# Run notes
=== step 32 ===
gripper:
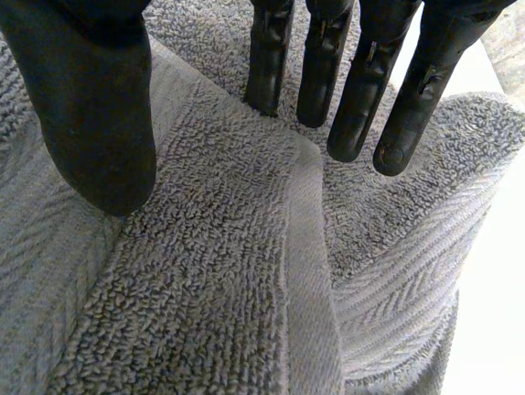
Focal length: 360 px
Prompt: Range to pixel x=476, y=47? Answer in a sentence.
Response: That's 48.7 centimeters.

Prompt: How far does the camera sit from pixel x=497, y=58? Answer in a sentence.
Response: That's 49.0 centimeters.

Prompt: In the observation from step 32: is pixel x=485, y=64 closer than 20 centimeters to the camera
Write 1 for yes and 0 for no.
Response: 0

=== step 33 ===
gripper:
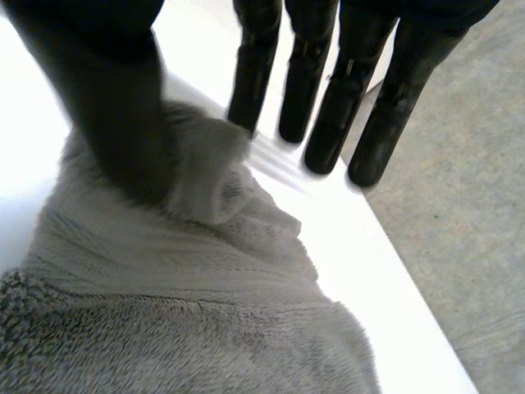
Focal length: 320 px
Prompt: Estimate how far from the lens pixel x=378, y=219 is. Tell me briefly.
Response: Depth: 69.5 centimeters.

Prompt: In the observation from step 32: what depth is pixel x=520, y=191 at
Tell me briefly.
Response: Somewhere near 38.9 centimeters.

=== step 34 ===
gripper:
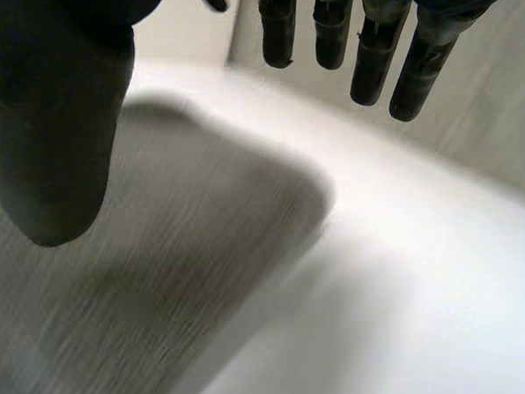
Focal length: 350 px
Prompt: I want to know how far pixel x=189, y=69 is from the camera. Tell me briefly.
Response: 80.0 centimeters.

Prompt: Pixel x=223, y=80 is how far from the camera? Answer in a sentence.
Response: The camera is 78.1 centimeters from pixel x=223, y=80.

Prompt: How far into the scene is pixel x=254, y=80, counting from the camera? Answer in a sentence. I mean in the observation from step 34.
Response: I'd estimate 84.6 centimeters.

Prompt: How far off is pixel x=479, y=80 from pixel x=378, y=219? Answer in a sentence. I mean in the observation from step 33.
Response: It comes to 34.3 centimeters.

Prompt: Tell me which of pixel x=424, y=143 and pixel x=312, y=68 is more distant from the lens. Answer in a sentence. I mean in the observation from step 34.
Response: That's pixel x=312, y=68.

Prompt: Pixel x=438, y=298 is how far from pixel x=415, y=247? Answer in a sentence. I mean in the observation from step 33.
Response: It comes to 10.2 centimeters.

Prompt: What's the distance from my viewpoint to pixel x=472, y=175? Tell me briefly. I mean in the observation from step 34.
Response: Around 56.8 centimeters.

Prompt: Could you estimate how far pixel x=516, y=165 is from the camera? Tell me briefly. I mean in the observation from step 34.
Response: Somewhere near 52.4 centimeters.

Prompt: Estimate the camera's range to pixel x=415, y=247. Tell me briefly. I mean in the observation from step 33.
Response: Somewhere near 62.7 centimeters.

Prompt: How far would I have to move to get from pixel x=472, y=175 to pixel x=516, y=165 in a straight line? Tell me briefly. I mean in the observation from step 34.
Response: roughly 6.2 centimeters

